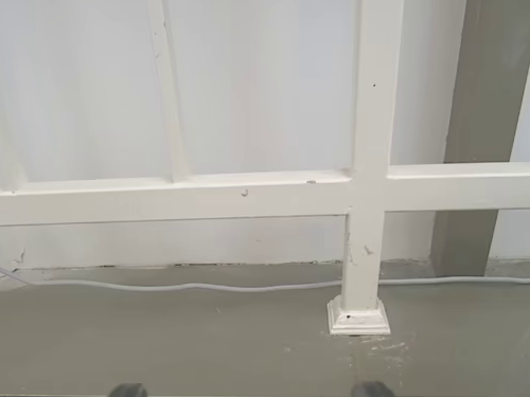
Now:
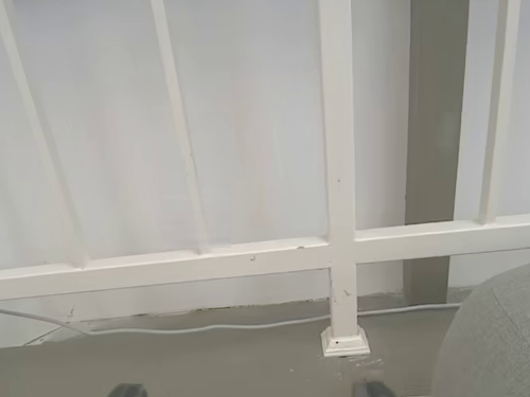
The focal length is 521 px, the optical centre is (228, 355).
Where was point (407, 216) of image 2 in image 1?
[449, 158]
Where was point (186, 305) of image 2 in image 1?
[161, 256]
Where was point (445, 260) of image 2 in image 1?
[494, 220]
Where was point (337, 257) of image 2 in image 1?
[359, 201]
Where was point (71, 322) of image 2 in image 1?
[18, 268]
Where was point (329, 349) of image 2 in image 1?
[337, 325]
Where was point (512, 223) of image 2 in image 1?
out of view
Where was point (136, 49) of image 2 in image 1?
out of view
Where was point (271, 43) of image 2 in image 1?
out of view
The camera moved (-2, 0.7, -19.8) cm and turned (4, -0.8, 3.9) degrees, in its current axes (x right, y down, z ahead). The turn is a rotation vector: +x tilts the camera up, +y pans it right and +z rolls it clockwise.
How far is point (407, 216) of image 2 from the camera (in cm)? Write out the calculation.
Same point in image 1: (449, 158)
Lens distortion: small
Without the rotation = (449, 158) rotated by (-4, 0.8, -3.9) degrees = (440, 183)
Parallax in x = 440 - 407 = 33 px
Pixels from centre = 440 - 228 = 212 px
Depth = (focal length * move right - pixels from centre * move ahead) / parallax = (521 * (-2) - 212 * (-19.8)) / 33 = (-1042 - (-4197.6)) / 33 = 3155.6 / 33 = 95.6 cm
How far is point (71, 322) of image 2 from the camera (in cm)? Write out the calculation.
Same point in image 1: (18, 268)
Lens distortion: small
Without the rotation = (18, 268) rotated by (-4, 0.8, -3.9) degrees = (24, 319)
Parallax in x = 24 - 71 = -47 px
Pixels from centre = 24 - 228 = -204 px
Depth = (focal length * move right - pixels from centre * move ahead) / parallax = (521 * (-2) - (-204) * (-19.8)) / (-47) = (-1042 - 4039.2) / (-47) = -5081.2 / (-47) = 108.1 cm
